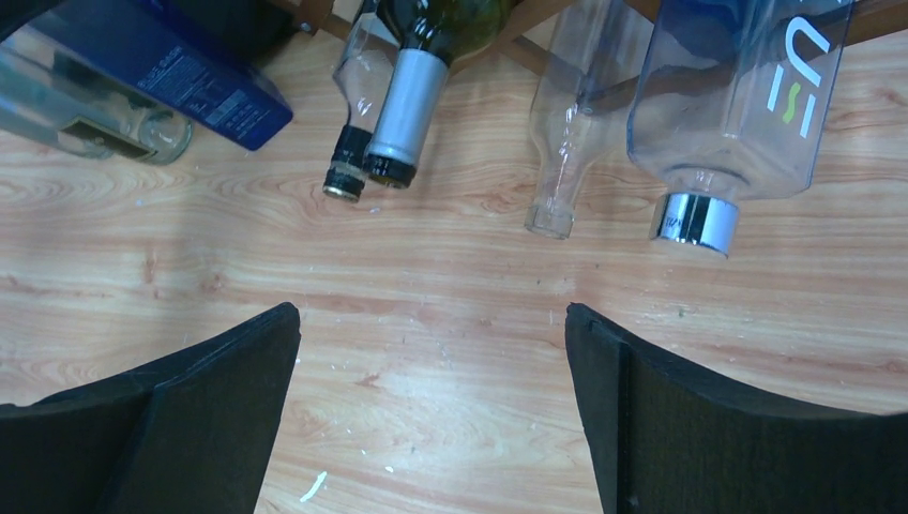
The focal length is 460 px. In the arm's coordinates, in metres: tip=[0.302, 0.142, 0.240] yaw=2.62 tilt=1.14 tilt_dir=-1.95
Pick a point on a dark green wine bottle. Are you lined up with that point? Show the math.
Dark green wine bottle: pixel (442, 29)
Going straight down, the gripper lands at: (527, 348)
Gap right in the picture ≈ -0.013 m
Gap up in the picture ≈ 0.155 m
Picture right, in the arm's axes = (cos(yaw), sin(yaw)) = (cos(2.62), sin(2.62)) = (-0.867, 0.498)
Picture up, in the arm's axes = (-sin(yaw), cos(yaw)) = (-0.498, -0.867)
Move = gap right · picture right + gap up · picture up = -0.013 · (-0.867, 0.498) + 0.155 · (-0.498, -0.867) = (-0.066, -0.141) m
Target = tip + move = (0.302, 0.142) + (-0.066, -0.141) = (0.236, 0.001) m
Length of the move = √((-0.066)² + (-0.141)²) = 0.156 m
Lined up (within 0.02 m)? 0.156 ≥ 0.02, so no
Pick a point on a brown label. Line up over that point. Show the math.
Brown label: pixel (84, 129)
Going straight down, the gripper lands at: (527, 348)
Gap right in the picture ≈ -0.377 m
Gap up in the picture ≈ 0.194 m
Picture right, in the arm's axes = (cos(yaw), sin(yaw)) = (cos(2.62), sin(2.62)) = (-0.867, 0.498)
Picture up, in the arm's axes = (-sin(yaw), cos(yaw)) = (-0.498, -0.867)
Move = gap right · picture right + gap up · picture up = -0.377 · (-0.867, 0.498) + 0.194 · (-0.498, -0.867) = (0.230, -0.356) m
Target = tip + move = (0.302, 0.142) + (0.230, -0.356) = (0.532, -0.214) m
Length of the move = √(0.230² + (-0.356)²) = 0.424 m
Lined up before moving (within 0.02 m)? 0.424 ≥ 0.02, so no
